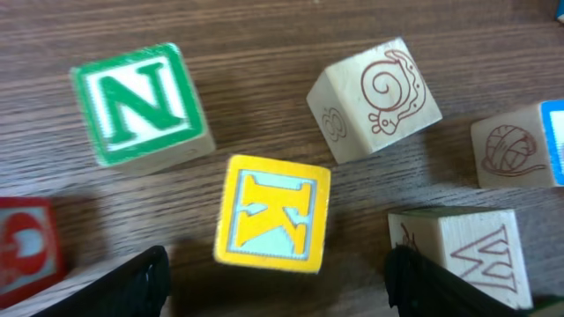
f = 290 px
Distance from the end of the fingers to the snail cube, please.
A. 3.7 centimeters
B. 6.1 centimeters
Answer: B
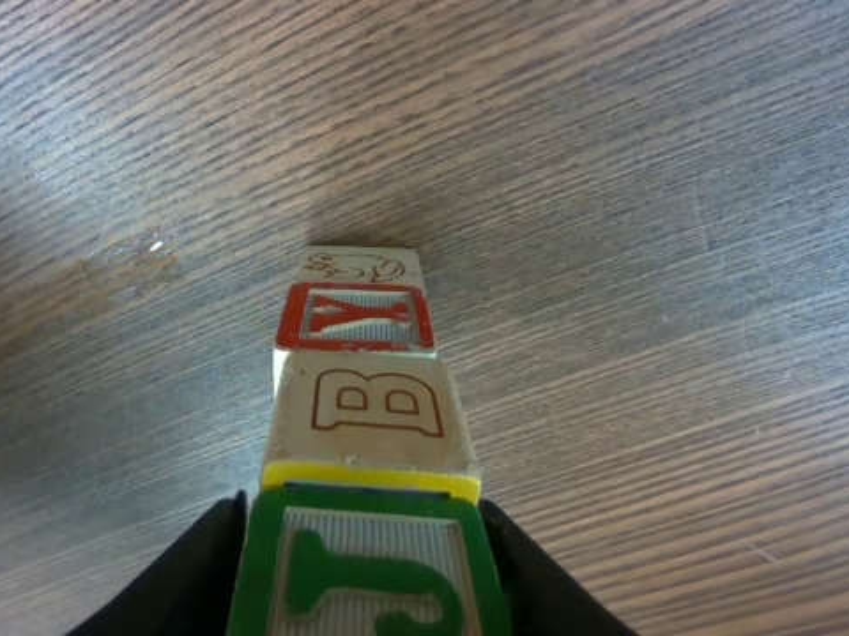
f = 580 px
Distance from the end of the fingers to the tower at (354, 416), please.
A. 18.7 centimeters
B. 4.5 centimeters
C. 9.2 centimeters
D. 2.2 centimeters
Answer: D
